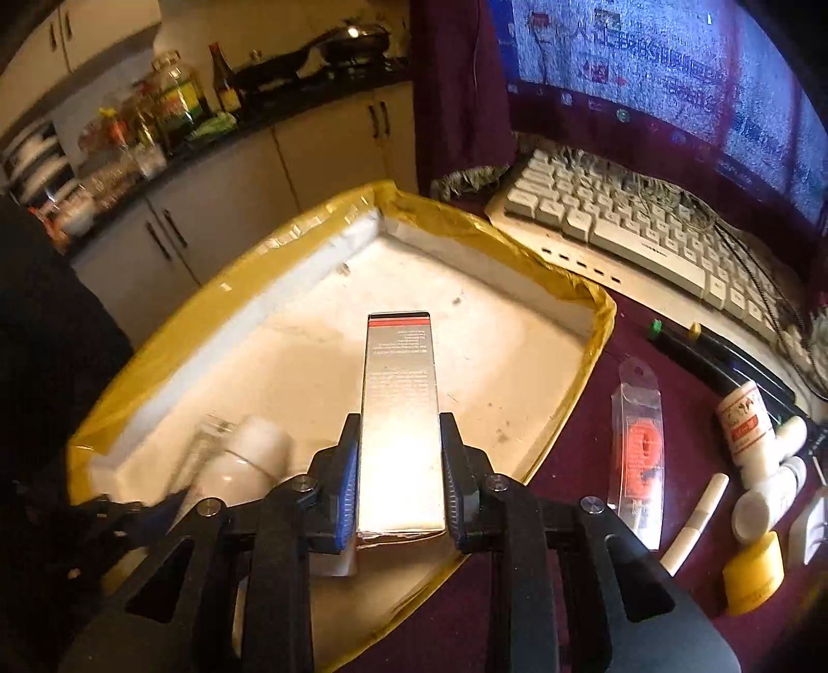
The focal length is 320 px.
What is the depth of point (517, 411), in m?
0.151
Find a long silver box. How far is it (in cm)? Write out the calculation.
Position in the image: (401, 414)
Opposite edges: (360, 429), (439, 425)
Size in the image = sqrt((439 - 360)^2 + (429 - 425)^2) = 79 px
True size: about 2.5 cm
Distance = focal length * true size / size in the image = 320 * 2.5 / 79 = 10.1 cm
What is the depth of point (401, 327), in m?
0.123
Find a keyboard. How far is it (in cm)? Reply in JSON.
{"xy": [632, 228], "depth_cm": 19.3}
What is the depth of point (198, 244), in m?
0.692
